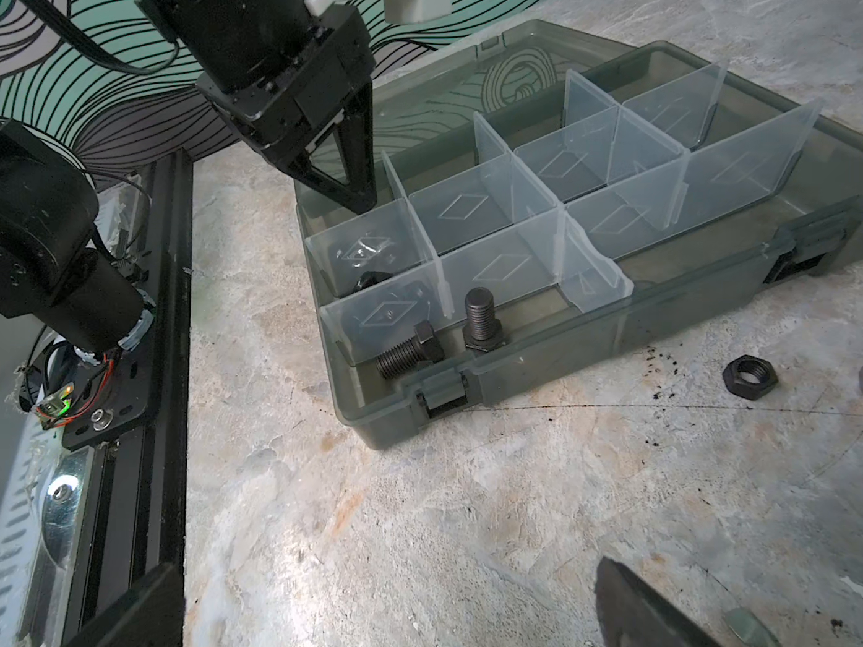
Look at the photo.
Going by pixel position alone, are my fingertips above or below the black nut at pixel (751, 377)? below
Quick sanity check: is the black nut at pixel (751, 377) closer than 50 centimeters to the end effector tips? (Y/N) Y
